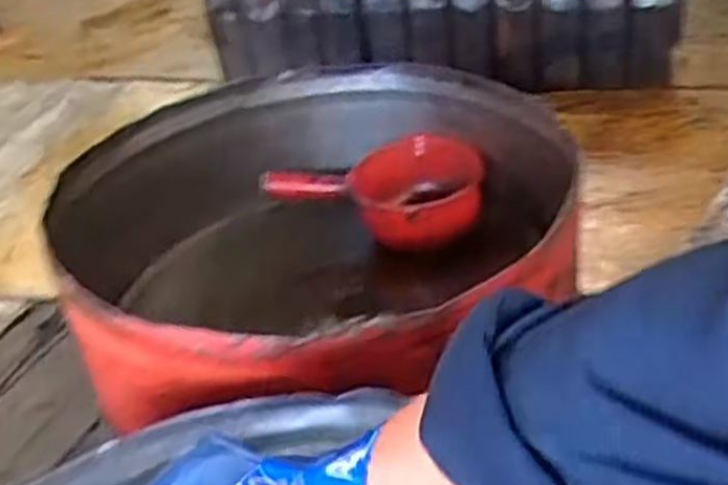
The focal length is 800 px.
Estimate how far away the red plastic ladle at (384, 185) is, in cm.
107.4
